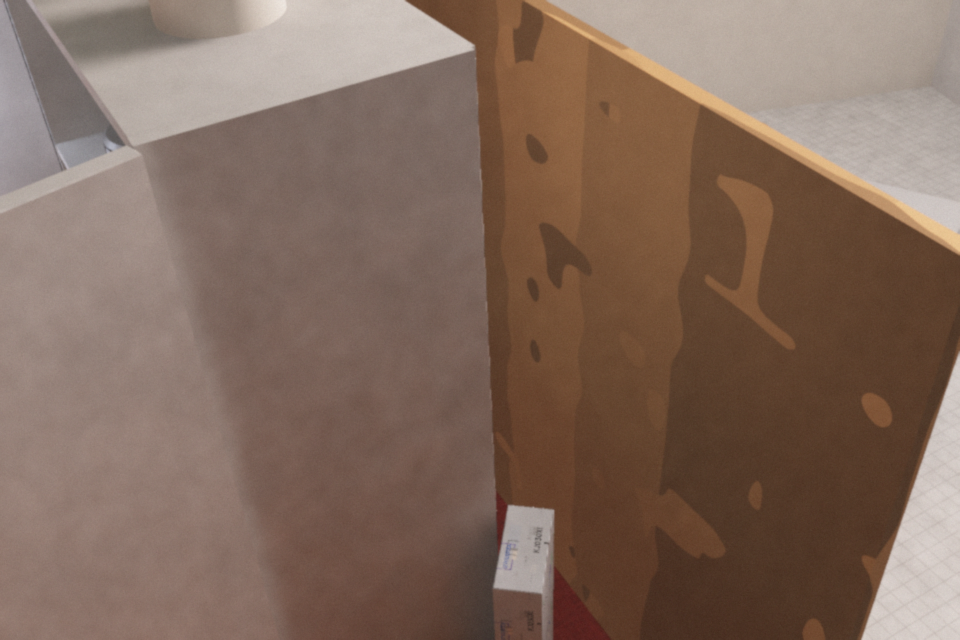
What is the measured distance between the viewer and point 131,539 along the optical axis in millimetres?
598

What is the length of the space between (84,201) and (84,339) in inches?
3.01

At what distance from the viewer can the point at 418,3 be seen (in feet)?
4.359

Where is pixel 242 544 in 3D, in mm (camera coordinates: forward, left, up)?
(672, 161, -152)

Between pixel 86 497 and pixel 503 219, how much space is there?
0.835m

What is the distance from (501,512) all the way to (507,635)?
0.884 feet

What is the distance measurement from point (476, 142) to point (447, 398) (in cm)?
19.9

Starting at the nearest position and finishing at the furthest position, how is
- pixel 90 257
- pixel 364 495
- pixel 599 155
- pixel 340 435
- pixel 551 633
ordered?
pixel 90 257 < pixel 340 435 < pixel 364 495 < pixel 551 633 < pixel 599 155

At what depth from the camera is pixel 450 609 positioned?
2.832ft

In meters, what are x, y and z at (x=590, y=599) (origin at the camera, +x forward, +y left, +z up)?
(1.503, -0.167, -0.423)

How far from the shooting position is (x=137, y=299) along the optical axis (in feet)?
1.730

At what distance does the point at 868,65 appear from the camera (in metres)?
3.714

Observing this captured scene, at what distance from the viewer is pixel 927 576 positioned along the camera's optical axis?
2.073 m

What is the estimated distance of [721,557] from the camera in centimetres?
111.0

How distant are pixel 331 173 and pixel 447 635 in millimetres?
485

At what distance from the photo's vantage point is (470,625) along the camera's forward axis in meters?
0.894

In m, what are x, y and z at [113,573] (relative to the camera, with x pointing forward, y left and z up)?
(0.599, 0.221, -0.153)

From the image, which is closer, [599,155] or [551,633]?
[551,633]

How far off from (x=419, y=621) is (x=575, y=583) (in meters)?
0.731

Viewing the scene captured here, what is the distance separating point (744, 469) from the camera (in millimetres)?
1009

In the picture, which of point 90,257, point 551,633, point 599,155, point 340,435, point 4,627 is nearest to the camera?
point 90,257

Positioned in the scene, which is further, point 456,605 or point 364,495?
point 456,605

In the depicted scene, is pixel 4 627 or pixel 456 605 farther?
pixel 456 605
